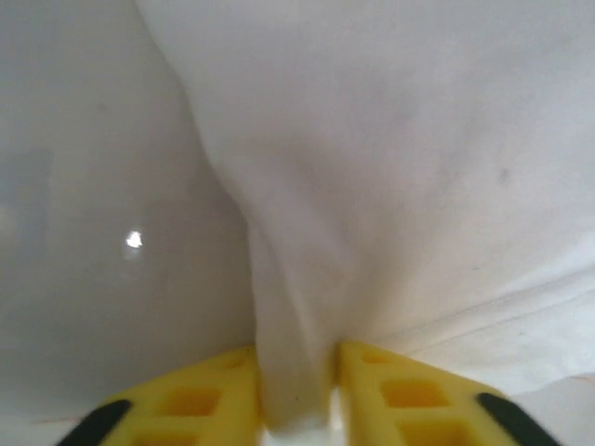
> Estimate how far from the lens point (x=278, y=69) is. (in metres)
~0.067 m.
> Need depth of point (x=324, y=331) from the camera. (in metres)
~0.083 m.
> In this picture, how far from the camera is point (x=179, y=255) in metres?
~0.074 m.
> What distance separates point (x=235, y=71) from the camera in metres?
~0.066 m.
